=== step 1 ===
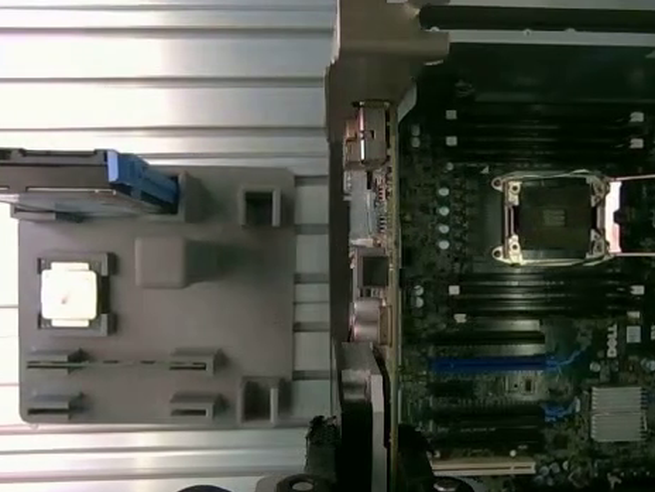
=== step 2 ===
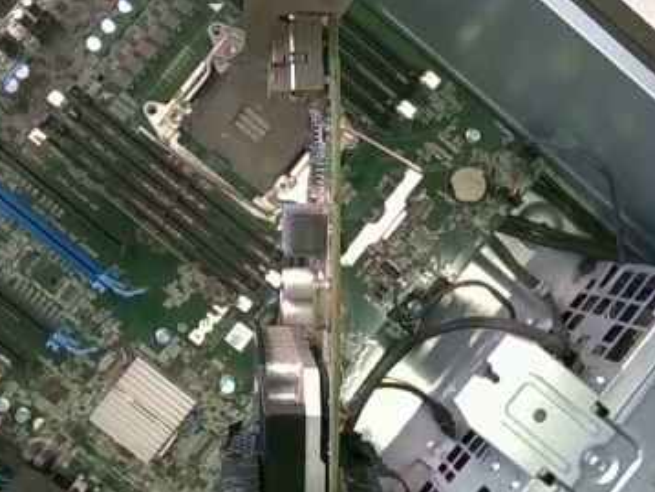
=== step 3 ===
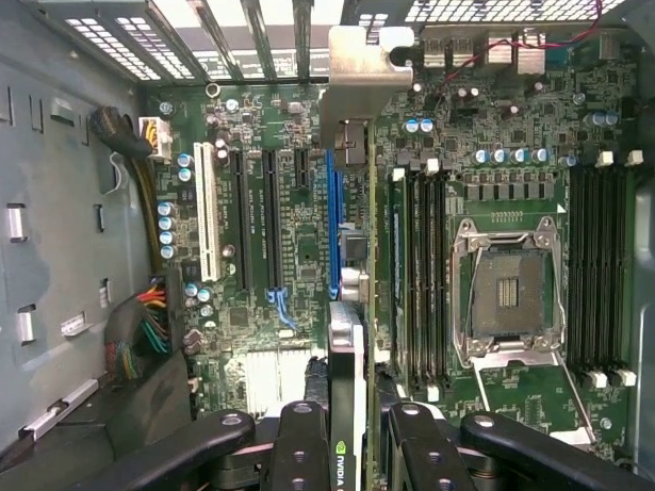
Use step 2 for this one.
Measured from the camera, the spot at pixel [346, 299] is 40.1 cm away.
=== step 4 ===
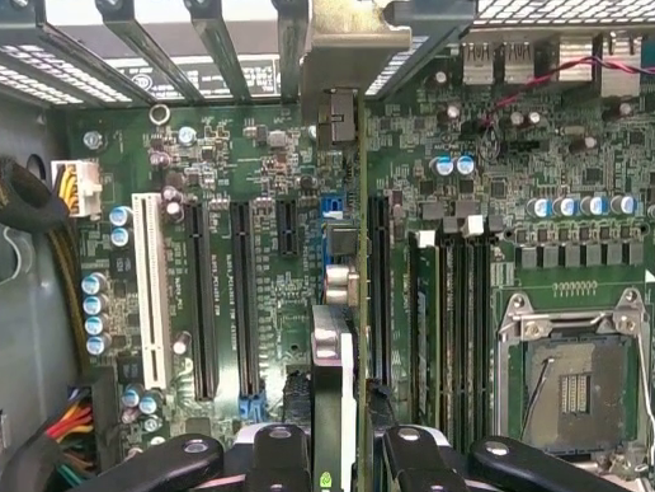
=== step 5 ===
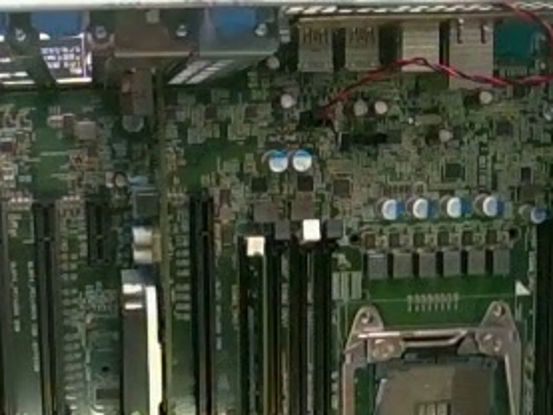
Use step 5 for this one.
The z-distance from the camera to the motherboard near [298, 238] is 31.3 cm.
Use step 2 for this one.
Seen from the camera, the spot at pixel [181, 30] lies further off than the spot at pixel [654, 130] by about 9.2 cm.
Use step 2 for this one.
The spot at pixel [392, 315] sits 40.6 cm from the camera.
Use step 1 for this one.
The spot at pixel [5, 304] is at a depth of 45.0 cm.
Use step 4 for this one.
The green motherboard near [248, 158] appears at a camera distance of 22.3 cm.
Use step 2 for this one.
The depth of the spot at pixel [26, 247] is 37.8 cm.
